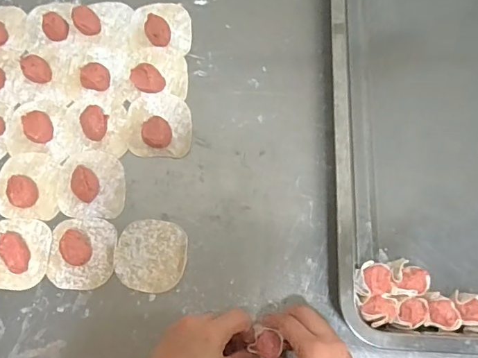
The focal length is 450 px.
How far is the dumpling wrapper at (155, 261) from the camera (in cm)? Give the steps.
Edge pixels: (151, 219), (151, 294)
Physical span ~ 8.1 cm
Span in the image = 294 - 219 = 75 px
Distance from the camera = focal length * physical span / span in the image = 450 * 8.1 / 75 = 48.6 cm
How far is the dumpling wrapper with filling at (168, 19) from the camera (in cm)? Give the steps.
Edge pixels: (129, 30), (191, 30)
Physical span ~ 7.9 cm
Span in the image = 191 - 129 = 62 px
Distance from the camera = focal length * physical span / span in the image = 450 * 7.9 / 62 = 57.3 cm
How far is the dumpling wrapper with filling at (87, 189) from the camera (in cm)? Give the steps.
Edge pixels: (91, 149), (91, 217)
Physical span ~ 7.6 cm
Span in the image = 217 - 149 = 68 px
Distance from the camera = focal length * physical span / span in the image = 450 * 7.6 / 68 = 50.3 cm
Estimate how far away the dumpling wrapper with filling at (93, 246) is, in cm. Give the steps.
Edge pixels: (82, 218), (82, 291)
Physical span ~ 7.7 cm
Span in the image = 291 - 218 = 73 px
Distance from the camera = focal length * physical span / span in the image = 450 * 7.7 / 73 = 47.5 cm
